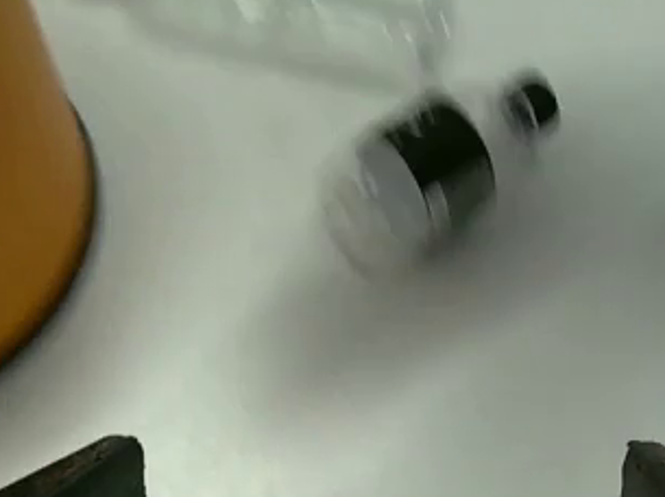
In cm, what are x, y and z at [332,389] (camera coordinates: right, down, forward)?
(0.0, 7.2, 43.3)

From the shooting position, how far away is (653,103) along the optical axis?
0.53 m

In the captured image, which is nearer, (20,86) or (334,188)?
(20,86)

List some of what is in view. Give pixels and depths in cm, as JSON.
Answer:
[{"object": "black-cap bottle", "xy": [421, 179], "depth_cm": 42.0}]

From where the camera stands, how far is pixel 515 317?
1.501 ft

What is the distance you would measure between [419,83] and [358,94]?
0.123ft

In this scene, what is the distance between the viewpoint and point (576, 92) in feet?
1.73

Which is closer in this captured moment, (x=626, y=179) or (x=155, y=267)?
(x=155, y=267)

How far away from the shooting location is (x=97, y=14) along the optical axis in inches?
20.62

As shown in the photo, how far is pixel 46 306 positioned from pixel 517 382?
239 mm

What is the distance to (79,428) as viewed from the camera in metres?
0.41

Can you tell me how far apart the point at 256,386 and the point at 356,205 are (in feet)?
0.39

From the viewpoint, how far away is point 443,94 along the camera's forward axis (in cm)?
51.9

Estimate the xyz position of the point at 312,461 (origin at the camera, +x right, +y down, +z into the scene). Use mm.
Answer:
(-10, 105, 415)

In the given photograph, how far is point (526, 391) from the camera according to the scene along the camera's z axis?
43.9 cm

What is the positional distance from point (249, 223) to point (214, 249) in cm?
2.4

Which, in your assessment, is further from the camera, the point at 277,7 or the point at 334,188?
the point at 277,7

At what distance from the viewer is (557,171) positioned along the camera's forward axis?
1.645 ft
